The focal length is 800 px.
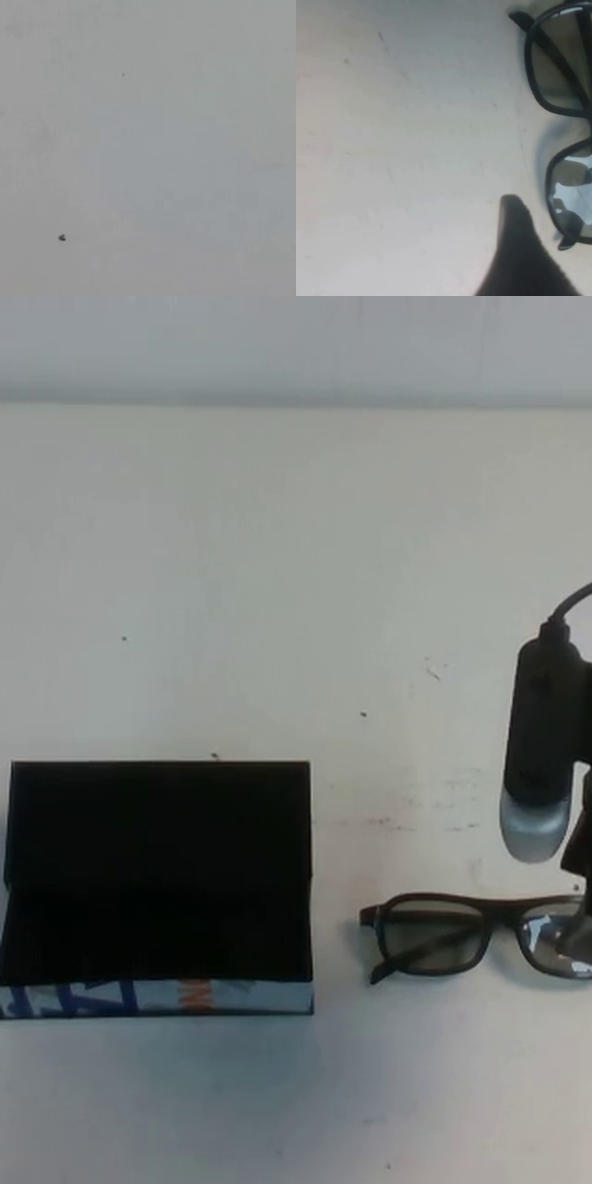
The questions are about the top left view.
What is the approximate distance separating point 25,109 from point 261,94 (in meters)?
0.092

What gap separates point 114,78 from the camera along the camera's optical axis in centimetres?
32.1

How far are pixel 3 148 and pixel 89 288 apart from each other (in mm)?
74

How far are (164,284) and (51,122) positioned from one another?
3.49 inches

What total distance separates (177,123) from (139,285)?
2.76 inches

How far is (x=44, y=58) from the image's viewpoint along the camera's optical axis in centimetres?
33.6

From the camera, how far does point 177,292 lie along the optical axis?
0.249 m

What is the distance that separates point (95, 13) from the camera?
35.2cm

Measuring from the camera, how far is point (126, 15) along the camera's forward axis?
0.347 meters

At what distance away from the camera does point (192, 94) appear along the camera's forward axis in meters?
0.307

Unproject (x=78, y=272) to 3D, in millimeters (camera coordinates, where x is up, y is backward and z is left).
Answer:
(-40, -261, 22)

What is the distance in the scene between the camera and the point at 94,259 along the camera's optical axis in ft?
0.863

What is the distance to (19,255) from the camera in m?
0.270

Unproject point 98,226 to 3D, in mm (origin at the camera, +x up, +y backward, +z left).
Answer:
(-26, -272, 16)

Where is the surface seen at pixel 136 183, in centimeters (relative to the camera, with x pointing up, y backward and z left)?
(-1.2, -28.2, 0.4)

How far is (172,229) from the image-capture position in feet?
0.873

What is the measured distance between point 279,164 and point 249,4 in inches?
3.63
